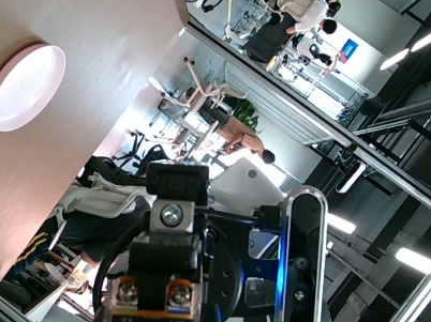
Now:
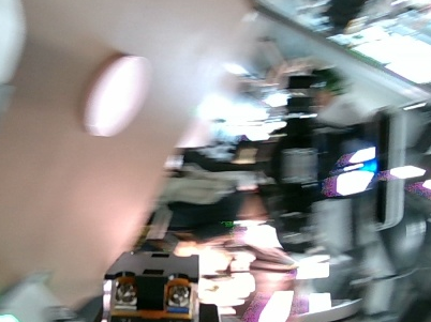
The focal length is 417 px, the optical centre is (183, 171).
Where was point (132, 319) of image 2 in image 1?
moved
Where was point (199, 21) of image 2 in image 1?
[130, 25]
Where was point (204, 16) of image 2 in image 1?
[135, 20]
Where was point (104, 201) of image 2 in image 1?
out of view
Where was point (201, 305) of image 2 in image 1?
on the gripper
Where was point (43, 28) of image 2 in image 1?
out of view
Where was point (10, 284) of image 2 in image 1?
out of view
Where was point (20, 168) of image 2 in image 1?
out of view
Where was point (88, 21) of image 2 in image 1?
out of view
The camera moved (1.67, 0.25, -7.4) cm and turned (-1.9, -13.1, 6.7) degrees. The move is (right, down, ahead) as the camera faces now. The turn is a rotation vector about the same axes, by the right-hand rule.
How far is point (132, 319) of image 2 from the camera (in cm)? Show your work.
In image 1: it moved, so can't triangulate
Estimated depth ≈ 12.5 cm
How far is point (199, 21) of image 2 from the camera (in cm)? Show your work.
In image 1: (130, 25)
Lens distortion: small
Corrected for the turn = (130, 25) rotated by (1.9, 13.1, -6.7) degrees = (208, 12)
Shift in x = 208 - 199 = 9 px, too small to triangulate
Estimated depth ≈ 110.8 cm
